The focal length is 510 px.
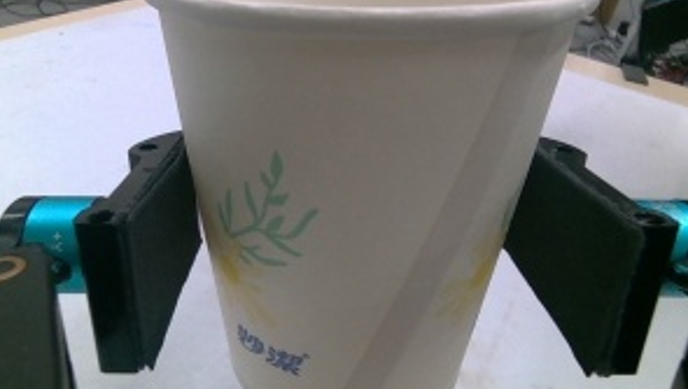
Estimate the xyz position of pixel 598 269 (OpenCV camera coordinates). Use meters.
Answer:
(0.034, 0.010, 0.072)

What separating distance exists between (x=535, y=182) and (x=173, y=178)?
59mm

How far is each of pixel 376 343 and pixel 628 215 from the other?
0.128 ft

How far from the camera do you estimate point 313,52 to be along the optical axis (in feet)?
0.177

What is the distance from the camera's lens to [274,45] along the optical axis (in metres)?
0.055

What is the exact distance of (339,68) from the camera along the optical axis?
0.179 feet

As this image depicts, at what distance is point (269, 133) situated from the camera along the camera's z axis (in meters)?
0.062

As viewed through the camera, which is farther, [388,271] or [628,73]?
[628,73]

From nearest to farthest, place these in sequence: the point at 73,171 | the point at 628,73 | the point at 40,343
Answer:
the point at 40,343
the point at 73,171
the point at 628,73

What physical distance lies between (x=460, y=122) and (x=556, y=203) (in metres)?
0.030

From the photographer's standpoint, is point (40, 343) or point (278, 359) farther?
point (278, 359)

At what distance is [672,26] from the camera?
0.818 feet

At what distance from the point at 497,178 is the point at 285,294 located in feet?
0.113

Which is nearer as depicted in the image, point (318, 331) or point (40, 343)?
point (40, 343)

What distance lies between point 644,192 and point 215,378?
0.856 feet

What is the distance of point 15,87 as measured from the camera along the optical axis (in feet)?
0.921

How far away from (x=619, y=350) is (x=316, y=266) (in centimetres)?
4.2

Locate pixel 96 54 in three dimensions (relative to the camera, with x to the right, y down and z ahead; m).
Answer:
(-0.171, -0.097, 0.332)

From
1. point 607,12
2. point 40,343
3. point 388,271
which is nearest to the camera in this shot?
point 40,343

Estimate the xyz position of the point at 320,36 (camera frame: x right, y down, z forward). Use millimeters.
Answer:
(-2, -17, 53)

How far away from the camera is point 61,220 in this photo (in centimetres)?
7.0

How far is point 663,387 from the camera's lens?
18.9 cm

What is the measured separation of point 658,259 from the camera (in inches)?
2.63
